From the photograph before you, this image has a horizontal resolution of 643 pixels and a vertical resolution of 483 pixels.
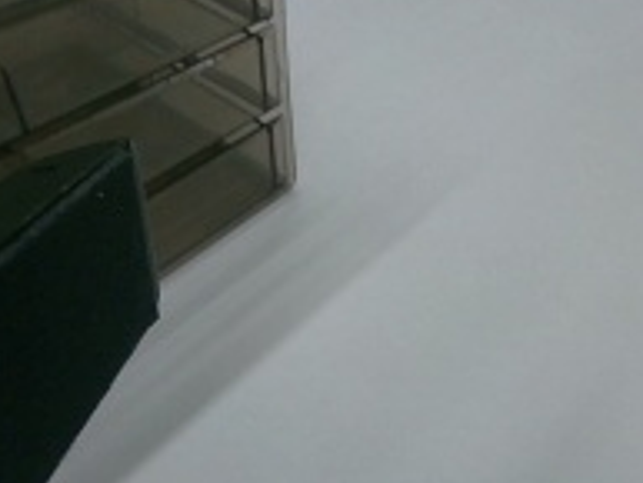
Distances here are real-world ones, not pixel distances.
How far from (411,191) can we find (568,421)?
0.345ft

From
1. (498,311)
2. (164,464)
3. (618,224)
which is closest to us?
(164,464)

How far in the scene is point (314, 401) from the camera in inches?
8.41

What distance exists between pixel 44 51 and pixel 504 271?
0.152m

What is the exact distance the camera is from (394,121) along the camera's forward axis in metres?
0.302

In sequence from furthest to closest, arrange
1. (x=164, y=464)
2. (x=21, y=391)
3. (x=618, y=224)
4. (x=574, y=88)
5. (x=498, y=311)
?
(x=574, y=88), (x=618, y=224), (x=498, y=311), (x=164, y=464), (x=21, y=391)

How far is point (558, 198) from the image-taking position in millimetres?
266

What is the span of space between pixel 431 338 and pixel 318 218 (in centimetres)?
6.5

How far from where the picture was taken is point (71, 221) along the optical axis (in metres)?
0.080

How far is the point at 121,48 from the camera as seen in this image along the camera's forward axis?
0.631 ft

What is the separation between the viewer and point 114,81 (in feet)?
0.643

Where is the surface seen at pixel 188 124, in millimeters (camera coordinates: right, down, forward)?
(-38, -35, 222)

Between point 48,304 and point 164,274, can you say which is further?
point 164,274

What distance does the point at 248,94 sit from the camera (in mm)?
233

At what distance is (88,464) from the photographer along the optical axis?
20.6 centimetres

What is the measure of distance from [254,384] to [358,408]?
0.031 m

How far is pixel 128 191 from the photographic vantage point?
0.091 m

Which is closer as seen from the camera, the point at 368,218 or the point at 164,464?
the point at 164,464

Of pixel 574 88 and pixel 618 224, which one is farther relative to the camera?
pixel 574 88

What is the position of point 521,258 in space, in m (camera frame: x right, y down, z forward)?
(0.070, 0.006, 0.247)

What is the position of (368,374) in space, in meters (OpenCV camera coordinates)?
(0.015, 0.039, 0.219)

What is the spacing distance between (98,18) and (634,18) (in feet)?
0.951
